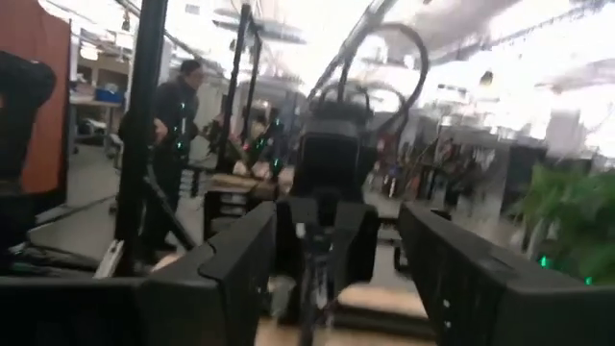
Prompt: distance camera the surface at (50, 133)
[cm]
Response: 260.1 cm

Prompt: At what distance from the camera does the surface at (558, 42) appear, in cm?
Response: 389.4 cm

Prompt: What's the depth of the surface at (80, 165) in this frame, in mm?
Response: 4033 mm

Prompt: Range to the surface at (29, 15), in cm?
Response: 221.8 cm

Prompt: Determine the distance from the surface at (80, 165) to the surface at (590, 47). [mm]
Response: 6536 mm

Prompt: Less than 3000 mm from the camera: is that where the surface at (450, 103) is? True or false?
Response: false

